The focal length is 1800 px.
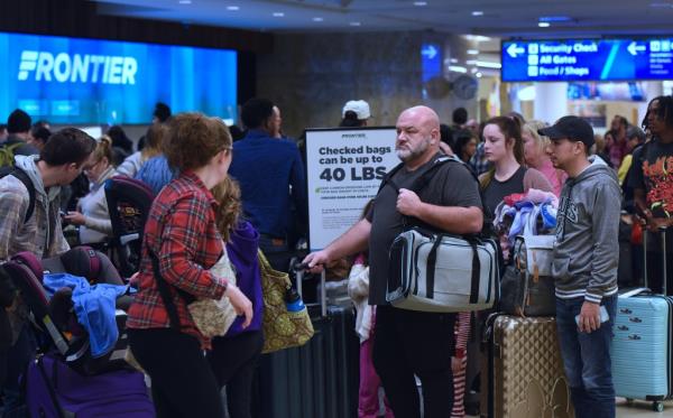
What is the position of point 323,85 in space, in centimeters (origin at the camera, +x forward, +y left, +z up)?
(3211, 23, 220)

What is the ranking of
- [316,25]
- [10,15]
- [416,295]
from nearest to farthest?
[416,295]
[10,15]
[316,25]

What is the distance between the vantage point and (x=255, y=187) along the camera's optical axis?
34.0 feet

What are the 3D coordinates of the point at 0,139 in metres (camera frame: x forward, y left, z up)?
(20.35, 3.79, 0.78)

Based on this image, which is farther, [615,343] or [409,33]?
[409,33]

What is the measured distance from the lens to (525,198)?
31.4 feet

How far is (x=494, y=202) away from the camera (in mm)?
10418

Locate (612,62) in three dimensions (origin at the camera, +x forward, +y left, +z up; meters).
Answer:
(27.63, -4.23, 2.25)

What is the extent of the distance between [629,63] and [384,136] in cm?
1792

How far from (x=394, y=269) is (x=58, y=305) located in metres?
1.45

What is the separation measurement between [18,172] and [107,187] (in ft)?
12.5

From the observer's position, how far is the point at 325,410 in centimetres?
911

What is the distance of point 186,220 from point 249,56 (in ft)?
87.4

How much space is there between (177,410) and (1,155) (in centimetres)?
859

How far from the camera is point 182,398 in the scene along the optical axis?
251 inches

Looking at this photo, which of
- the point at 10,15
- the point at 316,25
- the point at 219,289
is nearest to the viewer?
the point at 219,289

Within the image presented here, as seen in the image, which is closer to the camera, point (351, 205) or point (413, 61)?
point (351, 205)

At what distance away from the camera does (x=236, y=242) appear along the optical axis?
7.49m

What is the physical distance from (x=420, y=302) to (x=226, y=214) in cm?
101

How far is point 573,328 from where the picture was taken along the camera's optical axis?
8.87 meters

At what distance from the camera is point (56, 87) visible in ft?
84.1

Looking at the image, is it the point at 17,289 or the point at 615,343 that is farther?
the point at 615,343

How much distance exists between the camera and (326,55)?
105 feet
